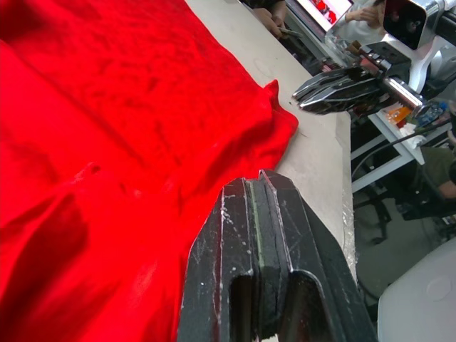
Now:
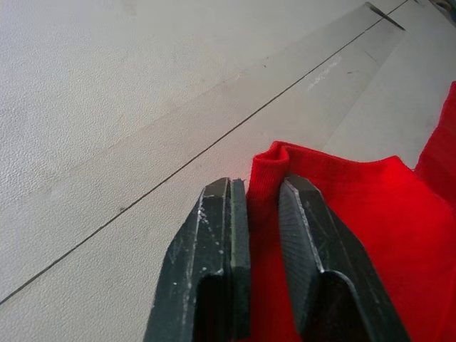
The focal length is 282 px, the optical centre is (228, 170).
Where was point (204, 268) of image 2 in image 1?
on the gripper
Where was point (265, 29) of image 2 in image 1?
out of view
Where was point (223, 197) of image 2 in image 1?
on the gripper
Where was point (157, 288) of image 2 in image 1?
on the gripper
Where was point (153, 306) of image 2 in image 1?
on the gripper
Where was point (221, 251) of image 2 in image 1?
on the gripper
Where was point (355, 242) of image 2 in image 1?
on the gripper
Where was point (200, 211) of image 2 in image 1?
on the gripper
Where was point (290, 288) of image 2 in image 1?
on the gripper
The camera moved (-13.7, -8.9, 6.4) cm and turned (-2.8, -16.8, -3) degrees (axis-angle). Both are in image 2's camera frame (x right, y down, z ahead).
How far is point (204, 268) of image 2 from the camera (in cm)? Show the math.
In image 1: it moves with the camera, so can't triangulate
Estimated depth: about 5.8 cm
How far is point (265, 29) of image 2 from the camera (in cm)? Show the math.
In image 1: out of view, so can't triangulate
Estimated depth: about 18.1 cm
